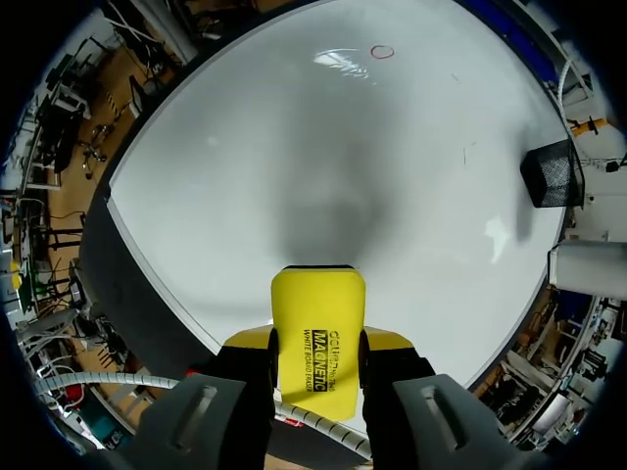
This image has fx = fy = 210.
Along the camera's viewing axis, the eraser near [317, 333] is 9.4 centimetres out.
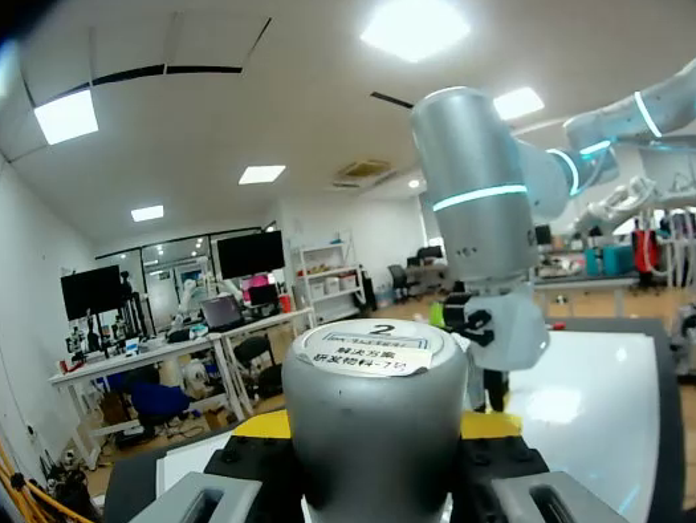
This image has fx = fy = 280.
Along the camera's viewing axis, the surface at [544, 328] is 22.3 centimetres out.
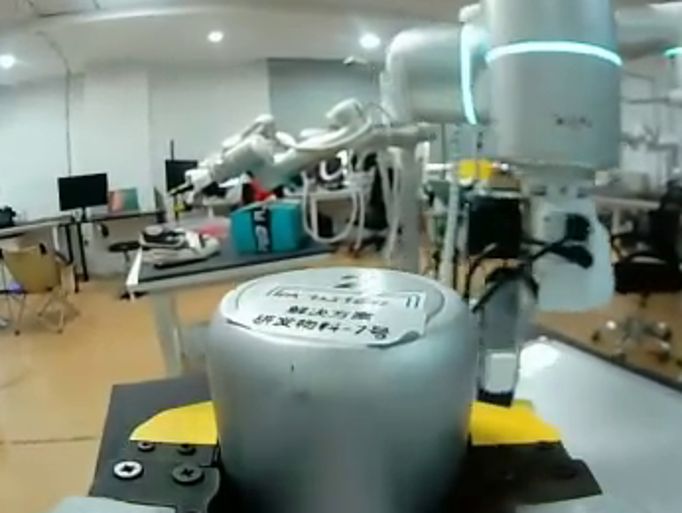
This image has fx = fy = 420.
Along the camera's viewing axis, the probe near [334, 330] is 6.7 centimetres out.
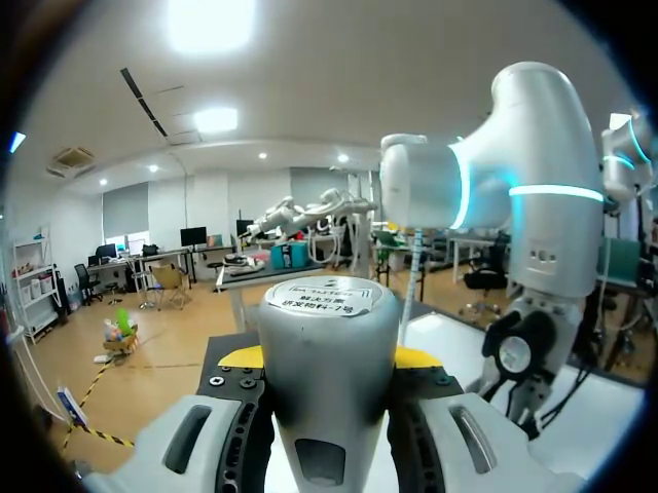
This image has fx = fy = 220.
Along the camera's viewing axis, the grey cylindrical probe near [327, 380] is 6.2 centimetres out.
